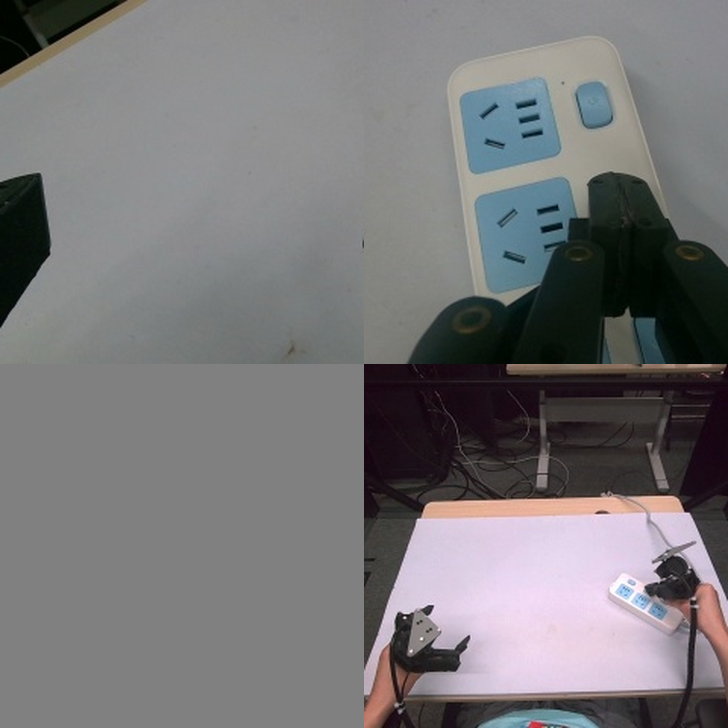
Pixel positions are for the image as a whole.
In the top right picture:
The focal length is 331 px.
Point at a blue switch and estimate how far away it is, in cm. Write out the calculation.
Position in the image: (593, 105)
Opposite edges: (580, 108), (609, 100)
Span in the image = sqrt((609 - 580)^2 + (108 - 100)^2) = 30 px
Physical span: about 1.1 cm
Distance = focal length * physical span / span in the image = 331 * 1.1 / 30 = 12.1 cm
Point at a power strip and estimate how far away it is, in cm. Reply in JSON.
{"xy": [539, 120], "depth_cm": 12.4}
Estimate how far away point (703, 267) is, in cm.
6.6
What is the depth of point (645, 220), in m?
0.078
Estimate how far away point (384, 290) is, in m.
0.137
